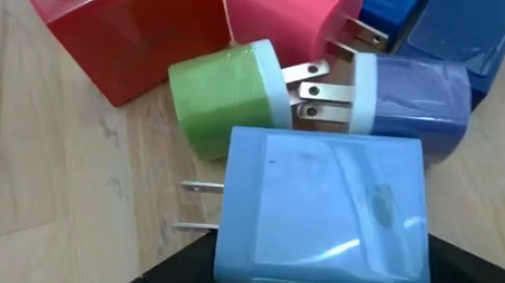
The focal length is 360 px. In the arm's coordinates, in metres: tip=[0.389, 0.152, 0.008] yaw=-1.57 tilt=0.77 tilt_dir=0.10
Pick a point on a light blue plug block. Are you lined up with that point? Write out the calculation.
Light blue plug block: at (322, 210)
Going straight down, the gripper lands at: (314, 245)
Offset right in the image ≈ 0.002 m
Offset up in the image ≈ 0.004 m
Image right, in the arm's axes = (cos(yaw), sin(yaw)) = (cos(-1.57), sin(-1.57)) = (0.001, -1.000)
Image up, in the arm's axes = (-sin(yaw), cos(yaw)) = (1.000, 0.001)
Move = offset right × image right + offset up × image up = 0.002 × (0.001, -1.000) + 0.004 × (1.000, 0.001) = (0.004, -0.002) m
New position = tip + move = (0.389, 0.152) + (0.004, -0.002) = (0.393, 0.150) m
Distance to move = √(0.004² + (-0.002)²) = 0.004 m
Lined up (within 0.02 m)? 0.004 < 0.02, so yes
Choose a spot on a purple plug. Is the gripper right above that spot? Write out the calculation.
Purple plug: at (417, 94)
Going straight down, the gripper lands at: (314, 245)
Offset right in the image ≈ 0.030 m
Offset up in the image ≈ 0.039 m
Image right, in the arm's axes = (cos(yaw), sin(yaw)) = (cos(-1.57), sin(-1.57)) = (0.001, -1.000)
Image up, in the arm's axes = (-sin(yaw), cos(yaw)) = (1.000, 0.001)
Move = offset right × image right + offset up × image up = 0.030 × (0.001, -1.000) + 0.039 × (1.000, 0.001) = (0.039, -0.030) m
New position = tip + move = (0.389, 0.152) + (0.039, -0.030) = (0.428, 0.122) m
Distance to move = √(0.039² + (-0.030)²) = 0.049 m
Lined up (within 0.02 m)? 0.049 ≥ 0.02, so no
